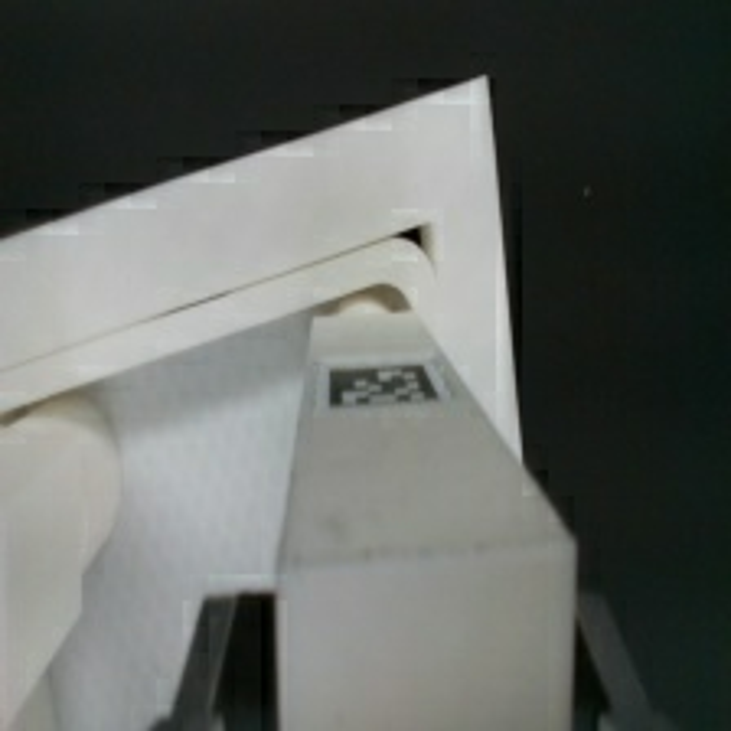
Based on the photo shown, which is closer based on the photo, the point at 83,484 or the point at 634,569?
the point at 83,484

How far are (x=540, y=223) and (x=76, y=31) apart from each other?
0.162 meters

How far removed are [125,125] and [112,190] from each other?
0.043ft

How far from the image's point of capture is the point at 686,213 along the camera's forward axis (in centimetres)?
18.6

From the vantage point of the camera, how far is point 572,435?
7.51 inches

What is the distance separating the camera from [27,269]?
0.150m

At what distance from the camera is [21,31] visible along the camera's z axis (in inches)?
6.69

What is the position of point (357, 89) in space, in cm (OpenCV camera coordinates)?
(-0.5, -5.2, 17.7)

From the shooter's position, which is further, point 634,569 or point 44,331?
point 634,569

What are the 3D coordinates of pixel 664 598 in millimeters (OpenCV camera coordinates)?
(112, 51, 197)

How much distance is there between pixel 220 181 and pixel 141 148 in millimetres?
42

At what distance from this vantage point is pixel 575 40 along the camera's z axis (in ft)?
0.589

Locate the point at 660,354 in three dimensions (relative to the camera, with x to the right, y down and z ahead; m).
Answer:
(0.106, -0.001, 0.190)

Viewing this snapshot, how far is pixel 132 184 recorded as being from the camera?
17.6 centimetres

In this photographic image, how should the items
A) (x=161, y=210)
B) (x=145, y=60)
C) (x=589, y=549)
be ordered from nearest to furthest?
(x=161, y=210) → (x=145, y=60) → (x=589, y=549)

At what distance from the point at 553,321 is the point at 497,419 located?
0.041 meters

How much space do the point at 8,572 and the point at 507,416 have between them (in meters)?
0.136

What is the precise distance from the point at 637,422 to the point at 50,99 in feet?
0.707

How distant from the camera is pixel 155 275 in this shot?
0.152m

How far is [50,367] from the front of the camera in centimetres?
15.2

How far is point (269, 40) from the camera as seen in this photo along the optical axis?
17.4 cm

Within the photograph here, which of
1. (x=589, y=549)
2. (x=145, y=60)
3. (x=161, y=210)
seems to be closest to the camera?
(x=161, y=210)

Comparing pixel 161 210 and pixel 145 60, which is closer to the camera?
pixel 161 210
